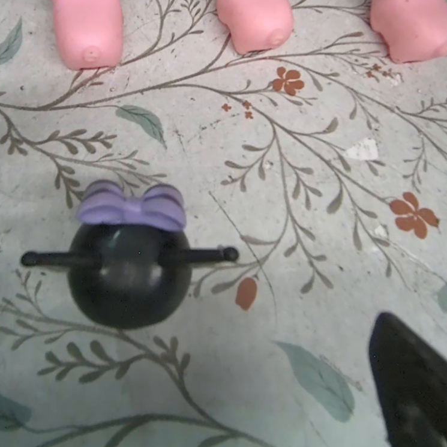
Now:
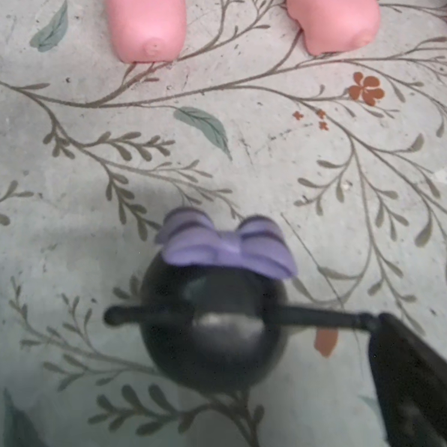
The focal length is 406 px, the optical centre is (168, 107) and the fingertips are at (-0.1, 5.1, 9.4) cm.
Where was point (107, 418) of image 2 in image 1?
[54, 370]
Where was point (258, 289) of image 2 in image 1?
[159, 241]
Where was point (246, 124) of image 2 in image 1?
[180, 117]
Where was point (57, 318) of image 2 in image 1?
[11, 290]
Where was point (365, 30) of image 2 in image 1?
[278, 30]
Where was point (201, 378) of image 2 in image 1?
[115, 317]
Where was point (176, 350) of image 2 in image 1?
[92, 293]
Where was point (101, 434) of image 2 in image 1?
[48, 384]
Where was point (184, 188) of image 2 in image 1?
[124, 175]
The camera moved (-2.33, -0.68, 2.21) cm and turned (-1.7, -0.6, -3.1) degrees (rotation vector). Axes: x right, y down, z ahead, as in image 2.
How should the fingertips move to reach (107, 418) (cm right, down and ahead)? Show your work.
Match in image 1: (54, 370)
Lens distortion: small
Without the rotation = (54, 370) rotated by (1.7, 0.6, 3.1) degrees = (47, 346)
Shift in y = 346 − 418 = -72 px
Pixels from centre = 346 − 107 = 239 px
Depth = (focal length × move down − pixels from centre × move ahead) ÷ shift = (406 × (-0.68) − 239 × 2.21) ÷ (-72) = (-276.08 − 528.19) ÷ (-72) = -804.27 ÷ (-72) = 11.2 cm
Right of the camera ≈ -1.7 cm
Down from the camera ≈ 8.0 cm
Offset = (right, down, depth) − fingertips = (-1.7, 8.0, 11.2) − (-0.1, 5.1, 9.4) = (-1.6, 2.9, 1.8) cm
Between the fingers? no
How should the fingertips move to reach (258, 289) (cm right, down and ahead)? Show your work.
Match in image 1: (159, 241)
Lens distortion: small
Without the rotation = (159, 241) rotated by (1.7, 0.6, 3.1) degrees = (156, 227)
Shift in x = 156 − 258 = -102 px
Pixels from centre = 156 − 168 = -12 px
Depth = (focal length × move right − pixels from centre × move ahead) ÷ shift = (406 × (-2.33) − (-12) × 2.21) ÷ (-102) = (-945.98 − (-26.52)) ÷ (-102) = -919.46 ÷ (-102) = 9.0 cm
Right of the camera ≈ 2.0 cm
Down from the camera ≈ 3.8 cm
Offset = (right, down, depth) − fingertips = (2.0, 3.8, 9.0) − (-0.1, 5.1, 9.4) = (2.1, -1.3, -0.4) cm
Between the fingers? maybe
